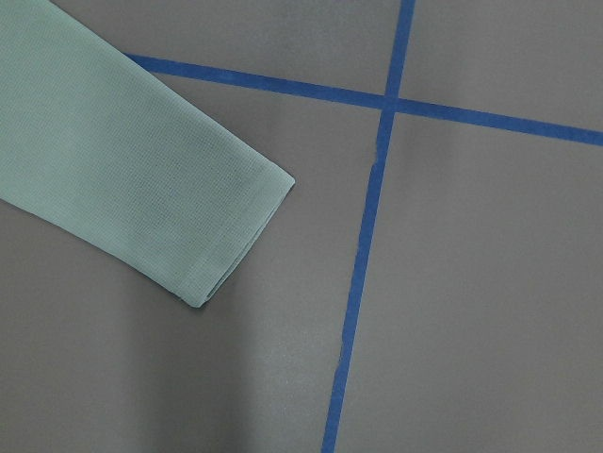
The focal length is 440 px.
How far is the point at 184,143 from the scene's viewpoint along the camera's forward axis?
0.320 metres

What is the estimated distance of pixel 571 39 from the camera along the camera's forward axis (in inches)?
12.36

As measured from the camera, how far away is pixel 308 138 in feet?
1.050

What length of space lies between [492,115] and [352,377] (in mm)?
224

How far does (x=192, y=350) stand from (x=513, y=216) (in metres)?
0.264

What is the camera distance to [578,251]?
33.0 centimetres

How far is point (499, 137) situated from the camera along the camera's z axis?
1.053ft

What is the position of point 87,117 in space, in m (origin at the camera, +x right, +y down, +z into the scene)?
(-0.157, -0.079, 0.318)

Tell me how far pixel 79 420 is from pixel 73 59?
274 millimetres

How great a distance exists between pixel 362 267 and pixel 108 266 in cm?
19.2

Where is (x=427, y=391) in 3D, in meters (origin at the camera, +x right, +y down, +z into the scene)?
(0.098, 0.130, 0.341)

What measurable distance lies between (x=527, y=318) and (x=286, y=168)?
0.713 feet

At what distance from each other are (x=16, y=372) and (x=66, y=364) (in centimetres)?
4.0

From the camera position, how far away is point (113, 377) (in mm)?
339

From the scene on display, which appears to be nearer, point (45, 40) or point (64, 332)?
point (45, 40)

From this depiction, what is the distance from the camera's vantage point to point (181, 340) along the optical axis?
0.336m

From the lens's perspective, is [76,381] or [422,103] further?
[76,381]

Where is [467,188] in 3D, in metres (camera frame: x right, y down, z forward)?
(0.123, -0.027, 0.325)

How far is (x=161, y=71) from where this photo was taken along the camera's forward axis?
315mm

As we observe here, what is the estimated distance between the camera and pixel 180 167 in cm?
32.2
